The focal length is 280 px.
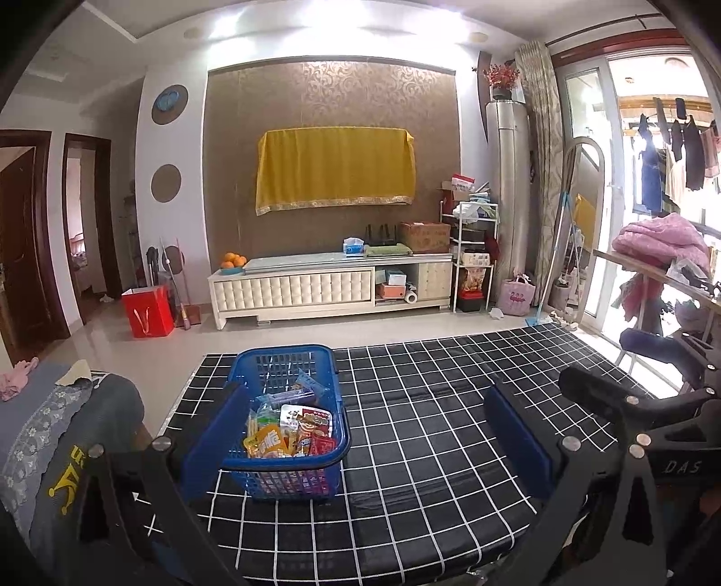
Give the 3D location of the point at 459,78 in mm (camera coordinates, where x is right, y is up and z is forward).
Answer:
(836, 1985, 1740)

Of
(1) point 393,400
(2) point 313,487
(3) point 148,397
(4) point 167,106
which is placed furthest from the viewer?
(4) point 167,106

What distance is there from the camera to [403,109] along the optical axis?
70.97 inches

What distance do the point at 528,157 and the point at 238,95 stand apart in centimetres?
234.0

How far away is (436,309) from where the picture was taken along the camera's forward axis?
2058 mm

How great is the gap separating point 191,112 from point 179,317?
1.652 meters

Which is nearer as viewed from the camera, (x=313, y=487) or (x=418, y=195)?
(x=313, y=487)

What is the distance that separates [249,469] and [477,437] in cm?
37.7

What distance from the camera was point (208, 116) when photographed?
154.7 centimetres

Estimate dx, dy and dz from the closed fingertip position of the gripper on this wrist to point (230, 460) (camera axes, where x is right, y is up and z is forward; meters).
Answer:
(-0.149, -0.140, 0.113)

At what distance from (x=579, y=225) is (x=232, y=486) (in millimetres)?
3213

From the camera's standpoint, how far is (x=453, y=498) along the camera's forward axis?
31.0 cm

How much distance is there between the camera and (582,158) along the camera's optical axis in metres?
1.652

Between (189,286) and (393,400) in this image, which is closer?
(393,400)

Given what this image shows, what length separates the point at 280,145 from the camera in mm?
1694

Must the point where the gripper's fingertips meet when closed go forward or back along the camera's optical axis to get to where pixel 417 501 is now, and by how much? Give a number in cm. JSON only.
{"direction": "forward", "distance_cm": 18.4}

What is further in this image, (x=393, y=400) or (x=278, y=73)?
(x=278, y=73)

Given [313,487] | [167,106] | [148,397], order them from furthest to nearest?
1. [167,106]
2. [148,397]
3. [313,487]

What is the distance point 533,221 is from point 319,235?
68.43 inches

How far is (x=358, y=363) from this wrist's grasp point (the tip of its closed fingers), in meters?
0.547

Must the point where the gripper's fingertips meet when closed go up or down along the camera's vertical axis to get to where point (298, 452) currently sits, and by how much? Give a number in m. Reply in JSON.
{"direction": "down", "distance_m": 0.170}

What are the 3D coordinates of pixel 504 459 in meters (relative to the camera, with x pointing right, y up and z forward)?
(0.232, -0.261, 0.363)

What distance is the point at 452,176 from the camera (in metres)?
2.040

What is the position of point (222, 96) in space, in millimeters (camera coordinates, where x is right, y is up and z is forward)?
(-1123, 1625, 1513)

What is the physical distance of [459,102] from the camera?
182.7 cm

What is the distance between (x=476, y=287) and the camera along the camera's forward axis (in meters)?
1.979

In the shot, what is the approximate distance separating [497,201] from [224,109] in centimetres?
226.4
